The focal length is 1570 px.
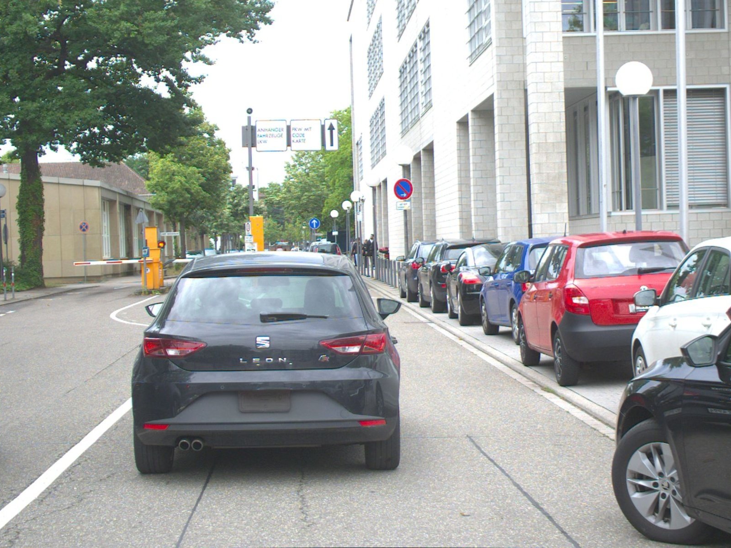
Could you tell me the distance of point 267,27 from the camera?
2452 inches

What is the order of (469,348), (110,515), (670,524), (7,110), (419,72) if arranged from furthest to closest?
(419,72)
(7,110)
(469,348)
(110,515)
(670,524)

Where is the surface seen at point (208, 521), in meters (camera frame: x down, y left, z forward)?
(1.31, 0.83, 8.33)

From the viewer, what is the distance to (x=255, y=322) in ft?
30.3

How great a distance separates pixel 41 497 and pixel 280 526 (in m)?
1.73

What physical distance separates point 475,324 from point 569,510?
1728cm

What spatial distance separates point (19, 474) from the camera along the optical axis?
1005cm

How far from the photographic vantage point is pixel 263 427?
362 inches

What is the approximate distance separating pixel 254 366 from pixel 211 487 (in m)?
0.82

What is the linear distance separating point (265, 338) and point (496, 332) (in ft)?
48.6

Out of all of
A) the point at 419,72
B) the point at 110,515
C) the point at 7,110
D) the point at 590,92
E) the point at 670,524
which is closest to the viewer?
the point at 670,524

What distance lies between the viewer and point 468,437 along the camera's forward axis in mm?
11884

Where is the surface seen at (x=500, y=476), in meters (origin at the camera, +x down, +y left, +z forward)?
(1.27, -0.86, 9.92)

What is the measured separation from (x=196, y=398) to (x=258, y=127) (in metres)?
43.0

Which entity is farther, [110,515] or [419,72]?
[419,72]

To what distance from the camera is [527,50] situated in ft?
120

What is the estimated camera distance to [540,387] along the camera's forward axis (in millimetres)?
15759

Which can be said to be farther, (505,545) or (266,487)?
(266,487)

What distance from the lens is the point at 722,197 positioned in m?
37.2

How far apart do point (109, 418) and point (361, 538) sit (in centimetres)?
564

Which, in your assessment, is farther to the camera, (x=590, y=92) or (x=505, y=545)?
(x=590, y=92)

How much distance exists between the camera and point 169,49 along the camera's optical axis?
192ft

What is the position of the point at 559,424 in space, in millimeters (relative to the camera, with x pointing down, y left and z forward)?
(1217, -1581, 12755)
